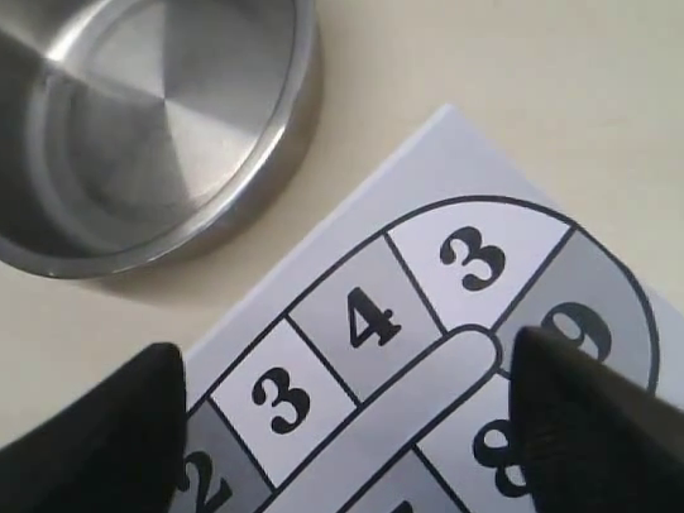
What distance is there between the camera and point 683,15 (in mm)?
222

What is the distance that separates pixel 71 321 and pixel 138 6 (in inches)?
6.00

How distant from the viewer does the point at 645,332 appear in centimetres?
20.6

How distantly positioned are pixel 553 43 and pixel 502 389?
0.422 ft

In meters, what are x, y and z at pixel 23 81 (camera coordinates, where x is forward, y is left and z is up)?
(0.291, 0.151, 0.083)

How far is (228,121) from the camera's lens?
0.885ft

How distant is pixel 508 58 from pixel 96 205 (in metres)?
0.187

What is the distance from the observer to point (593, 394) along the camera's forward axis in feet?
0.299

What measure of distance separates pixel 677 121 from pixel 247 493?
0.665 feet

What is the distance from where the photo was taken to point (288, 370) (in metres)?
0.242

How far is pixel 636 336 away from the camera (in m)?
0.207

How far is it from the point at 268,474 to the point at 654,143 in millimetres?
181

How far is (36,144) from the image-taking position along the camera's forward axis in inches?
11.46

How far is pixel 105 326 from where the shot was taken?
272mm

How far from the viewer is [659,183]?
0.214 metres

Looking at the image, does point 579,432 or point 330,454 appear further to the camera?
point 330,454

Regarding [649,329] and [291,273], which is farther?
[291,273]

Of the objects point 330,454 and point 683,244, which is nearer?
point 683,244

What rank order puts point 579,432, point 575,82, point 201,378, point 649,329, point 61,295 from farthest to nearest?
1. point 61,295
2. point 201,378
3. point 575,82
4. point 649,329
5. point 579,432

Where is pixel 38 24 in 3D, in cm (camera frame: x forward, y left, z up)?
(29.0, 14.4, 11.0)

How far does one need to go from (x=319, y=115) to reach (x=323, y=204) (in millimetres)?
38

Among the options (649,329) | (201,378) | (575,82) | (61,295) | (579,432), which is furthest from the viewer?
(61,295)

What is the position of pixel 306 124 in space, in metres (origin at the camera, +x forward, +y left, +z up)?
(0.234, 0.013, 0.050)
